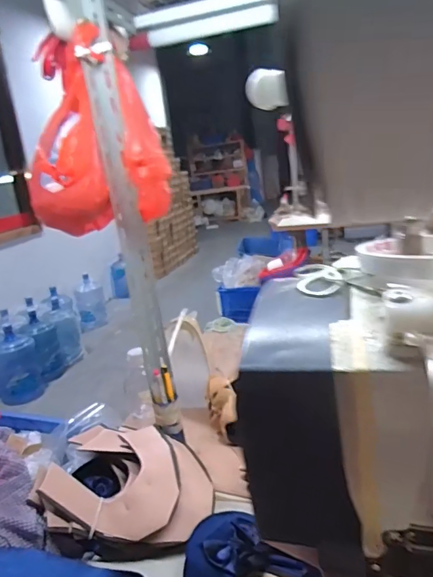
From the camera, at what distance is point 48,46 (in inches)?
25.07

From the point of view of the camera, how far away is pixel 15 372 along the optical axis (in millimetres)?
2465

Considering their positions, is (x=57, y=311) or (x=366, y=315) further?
(x=57, y=311)

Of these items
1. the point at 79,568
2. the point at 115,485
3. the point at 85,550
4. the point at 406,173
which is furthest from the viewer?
the point at 115,485

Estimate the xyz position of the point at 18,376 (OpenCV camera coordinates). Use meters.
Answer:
(-1.093, 0.486, 2.453)

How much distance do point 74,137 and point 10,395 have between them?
2233 millimetres

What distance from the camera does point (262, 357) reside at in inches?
8.43

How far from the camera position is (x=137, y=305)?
0.718 metres

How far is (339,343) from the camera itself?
8.22 inches

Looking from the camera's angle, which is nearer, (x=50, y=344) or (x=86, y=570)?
(x=86, y=570)

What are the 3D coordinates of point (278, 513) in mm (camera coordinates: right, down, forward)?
(35, 126, 250)

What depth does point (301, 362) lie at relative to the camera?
0.206 m

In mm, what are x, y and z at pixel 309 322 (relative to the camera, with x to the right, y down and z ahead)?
(47, 17, 225)

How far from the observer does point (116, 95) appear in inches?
25.20

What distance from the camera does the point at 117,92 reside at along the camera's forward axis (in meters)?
0.637

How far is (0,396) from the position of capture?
258.5cm

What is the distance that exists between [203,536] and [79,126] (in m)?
0.559

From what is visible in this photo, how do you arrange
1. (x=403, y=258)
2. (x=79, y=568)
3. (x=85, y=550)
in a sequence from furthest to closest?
(x=85, y=550)
(x=79, y=568)
(x=403, y=258)

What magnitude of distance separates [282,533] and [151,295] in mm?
518

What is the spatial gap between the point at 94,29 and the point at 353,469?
63.4 cm

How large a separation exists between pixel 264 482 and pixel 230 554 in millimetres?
367

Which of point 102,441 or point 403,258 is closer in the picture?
point 403,258

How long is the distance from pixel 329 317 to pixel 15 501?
1.896ft
